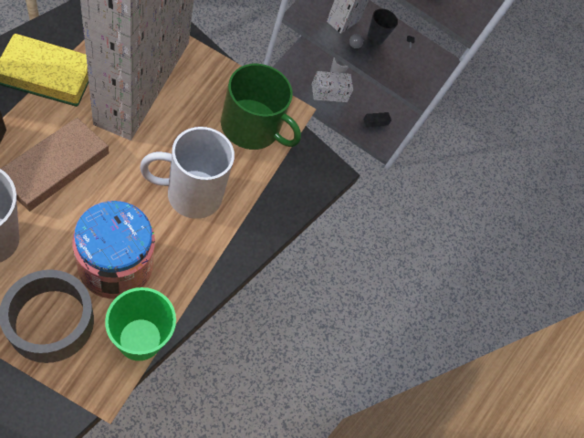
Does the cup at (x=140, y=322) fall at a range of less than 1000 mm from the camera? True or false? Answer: true
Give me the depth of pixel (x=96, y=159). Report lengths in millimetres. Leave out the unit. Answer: 780
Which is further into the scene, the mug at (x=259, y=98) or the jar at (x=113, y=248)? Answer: mug
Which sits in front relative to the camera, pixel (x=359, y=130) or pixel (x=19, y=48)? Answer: pixel (x=19, y=48)
